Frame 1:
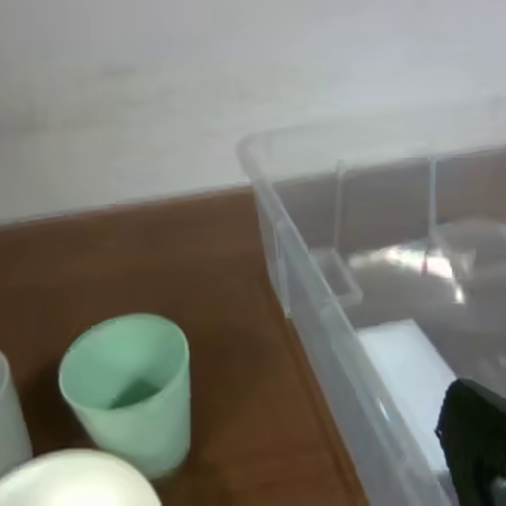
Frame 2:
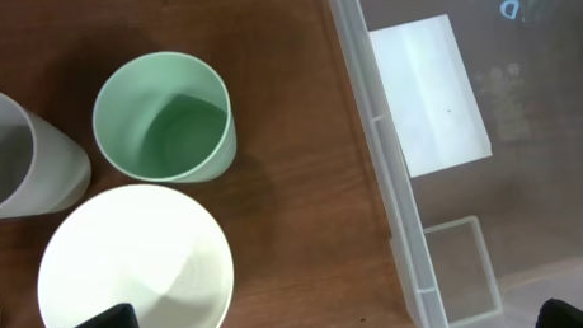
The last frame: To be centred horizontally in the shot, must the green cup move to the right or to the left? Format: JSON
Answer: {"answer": "right"}
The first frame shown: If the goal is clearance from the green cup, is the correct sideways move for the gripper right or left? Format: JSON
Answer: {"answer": "right"}
